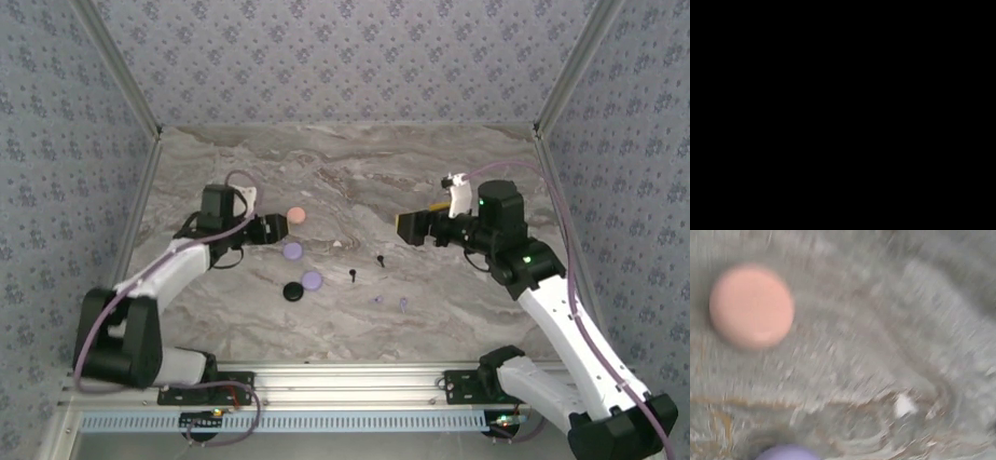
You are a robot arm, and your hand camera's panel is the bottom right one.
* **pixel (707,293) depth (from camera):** 18.9 centimetres
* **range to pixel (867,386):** 23.7 centimetres
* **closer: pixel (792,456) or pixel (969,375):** Pixel (792,456)
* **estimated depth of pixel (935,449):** 25.7 centimetres
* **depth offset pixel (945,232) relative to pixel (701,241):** 14.5 centimetres
